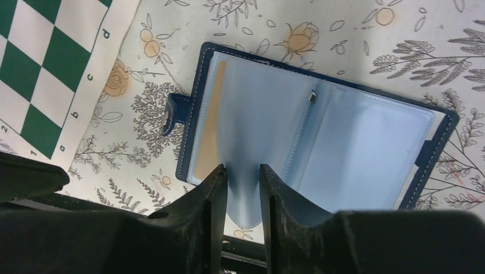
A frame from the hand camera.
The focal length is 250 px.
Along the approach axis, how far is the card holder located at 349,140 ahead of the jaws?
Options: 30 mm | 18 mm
18 mm
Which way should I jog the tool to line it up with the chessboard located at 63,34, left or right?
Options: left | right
left
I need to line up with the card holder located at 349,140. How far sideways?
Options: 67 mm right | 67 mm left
67 mm right
